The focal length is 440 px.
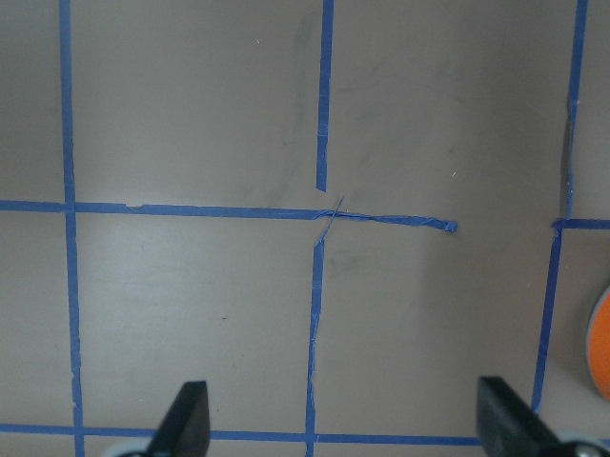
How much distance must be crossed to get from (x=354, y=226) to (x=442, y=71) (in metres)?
0.167

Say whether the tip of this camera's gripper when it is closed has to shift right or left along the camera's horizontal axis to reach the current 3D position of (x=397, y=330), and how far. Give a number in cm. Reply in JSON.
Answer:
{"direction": "right", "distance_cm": 8.1}

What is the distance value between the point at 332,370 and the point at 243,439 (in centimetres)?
12.0

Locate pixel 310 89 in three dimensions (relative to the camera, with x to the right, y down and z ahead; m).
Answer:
(0.004, -0.132, 0.415)

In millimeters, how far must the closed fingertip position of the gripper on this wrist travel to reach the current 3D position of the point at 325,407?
327

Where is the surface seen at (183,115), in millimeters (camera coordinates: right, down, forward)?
(-116, -108, 418)

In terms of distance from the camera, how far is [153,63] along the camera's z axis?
0.411m

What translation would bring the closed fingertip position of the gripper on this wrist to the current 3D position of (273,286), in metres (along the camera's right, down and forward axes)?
(-0.045, -0.002, 0.282)

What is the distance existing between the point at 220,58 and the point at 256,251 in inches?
7.30

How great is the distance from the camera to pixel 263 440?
0.467 meters

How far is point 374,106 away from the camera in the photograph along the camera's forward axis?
16.45 inches

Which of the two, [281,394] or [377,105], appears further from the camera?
[281,394]

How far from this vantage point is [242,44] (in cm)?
40.9

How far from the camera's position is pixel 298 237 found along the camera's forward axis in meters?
0.435

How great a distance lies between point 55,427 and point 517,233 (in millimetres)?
514

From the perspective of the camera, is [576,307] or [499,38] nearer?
[499,38]

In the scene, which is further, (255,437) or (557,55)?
(255,437)

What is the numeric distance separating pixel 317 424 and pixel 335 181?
0.254 metres

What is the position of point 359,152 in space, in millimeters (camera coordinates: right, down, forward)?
(51, -74, 424)

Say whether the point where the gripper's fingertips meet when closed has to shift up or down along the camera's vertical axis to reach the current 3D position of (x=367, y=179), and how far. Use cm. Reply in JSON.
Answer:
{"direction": "up", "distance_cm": 10.7}

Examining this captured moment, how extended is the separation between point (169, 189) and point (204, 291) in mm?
106

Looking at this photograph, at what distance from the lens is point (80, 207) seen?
0.429 m

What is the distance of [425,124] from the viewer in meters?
0.421

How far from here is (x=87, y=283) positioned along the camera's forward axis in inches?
17.33

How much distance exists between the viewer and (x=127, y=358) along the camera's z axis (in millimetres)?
452
